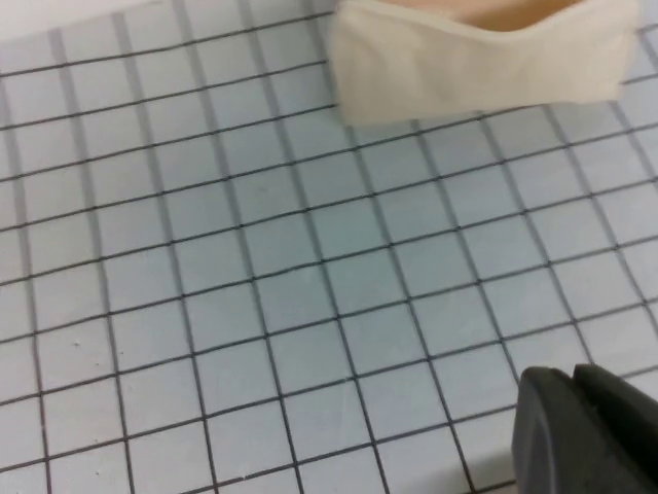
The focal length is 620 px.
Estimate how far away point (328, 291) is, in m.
0.425
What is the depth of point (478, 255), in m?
0.430
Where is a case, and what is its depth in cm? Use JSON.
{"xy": [473, 51], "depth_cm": 38.9}
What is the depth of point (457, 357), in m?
0.404
